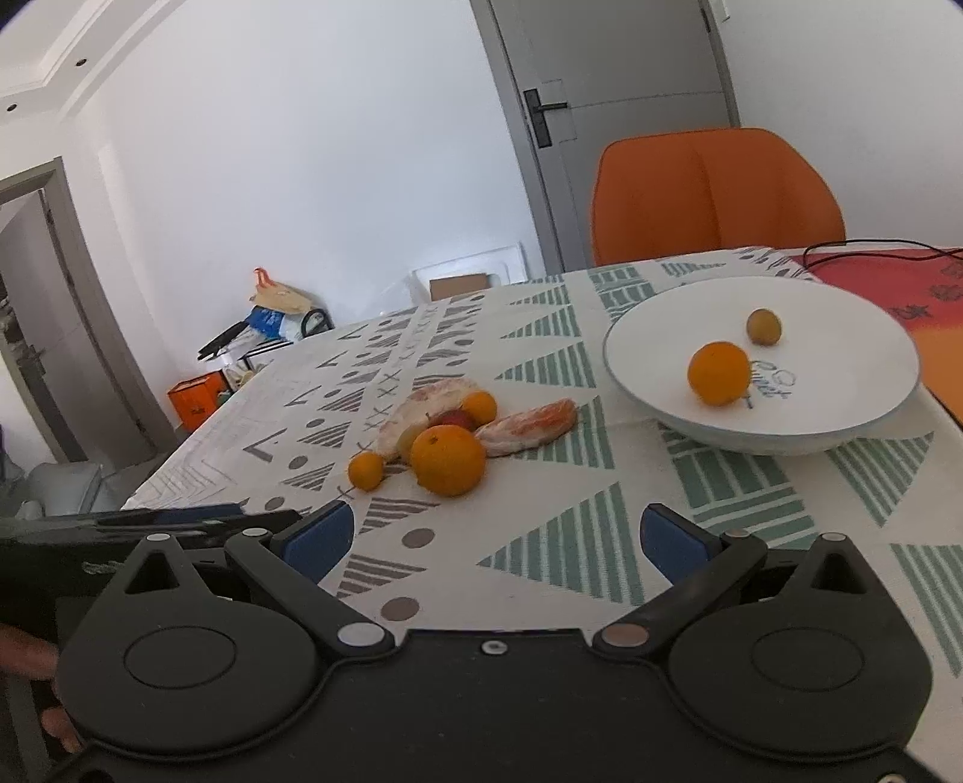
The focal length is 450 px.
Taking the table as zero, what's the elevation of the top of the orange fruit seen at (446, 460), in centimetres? Approx. 3.3 centimetres.
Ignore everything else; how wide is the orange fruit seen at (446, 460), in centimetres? Approx. 4.2 centimetres.
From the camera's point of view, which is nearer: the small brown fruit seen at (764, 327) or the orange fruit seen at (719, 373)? The orange fruit.
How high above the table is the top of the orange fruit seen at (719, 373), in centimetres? Approx. 3.5 centimetres.
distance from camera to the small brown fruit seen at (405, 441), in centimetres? Approx. 28.5 centimetres.
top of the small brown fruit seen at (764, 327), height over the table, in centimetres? Approx. 2.7 centimetres.
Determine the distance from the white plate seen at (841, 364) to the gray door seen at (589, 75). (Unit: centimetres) Approx. 158.1 centimetres.
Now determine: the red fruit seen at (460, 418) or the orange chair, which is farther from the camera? The orange chair.
